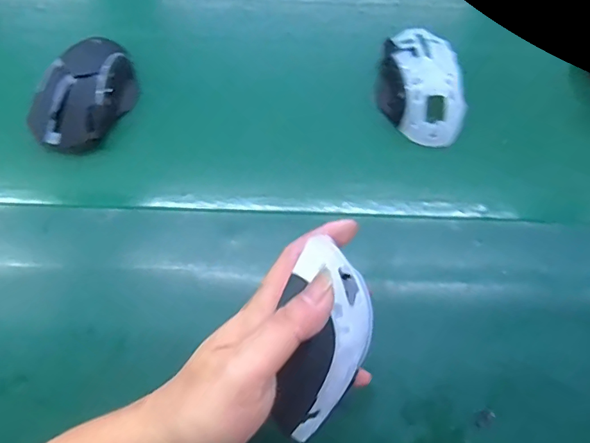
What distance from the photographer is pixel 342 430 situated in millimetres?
348

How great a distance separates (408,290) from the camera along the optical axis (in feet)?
1.239

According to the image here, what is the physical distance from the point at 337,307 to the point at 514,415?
0.191 metres

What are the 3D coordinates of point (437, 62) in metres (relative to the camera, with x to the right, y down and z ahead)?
(0.128, -0.142, 0.425)

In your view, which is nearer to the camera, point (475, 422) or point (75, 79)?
point (475, 422)

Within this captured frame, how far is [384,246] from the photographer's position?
0.389 m

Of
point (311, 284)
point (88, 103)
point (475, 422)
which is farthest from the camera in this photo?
point (88, 103)

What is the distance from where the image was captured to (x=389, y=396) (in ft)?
1.154

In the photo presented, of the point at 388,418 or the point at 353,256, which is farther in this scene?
the point at 353,256

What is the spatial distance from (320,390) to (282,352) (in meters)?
0.044

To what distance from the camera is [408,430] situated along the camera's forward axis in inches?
13.54

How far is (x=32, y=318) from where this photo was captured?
359 millimetres

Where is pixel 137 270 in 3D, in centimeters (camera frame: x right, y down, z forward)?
(-12.6, 3.9, 37.8)

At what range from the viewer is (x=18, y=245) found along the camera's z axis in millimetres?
374

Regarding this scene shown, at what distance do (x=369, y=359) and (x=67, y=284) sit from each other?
24.1 centimetres

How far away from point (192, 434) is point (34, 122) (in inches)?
12.04

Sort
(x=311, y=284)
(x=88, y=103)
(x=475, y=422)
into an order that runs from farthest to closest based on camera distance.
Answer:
(x=88, y=103), (x=475, y=422), (x=311, y=284)

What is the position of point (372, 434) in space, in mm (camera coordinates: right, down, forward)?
(56, 155, 346)

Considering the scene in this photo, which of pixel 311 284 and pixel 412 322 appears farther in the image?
pixel 412 322

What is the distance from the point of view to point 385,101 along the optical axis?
440mm

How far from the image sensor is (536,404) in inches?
13.96

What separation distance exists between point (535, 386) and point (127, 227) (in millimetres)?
342

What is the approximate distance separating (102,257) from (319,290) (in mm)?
220
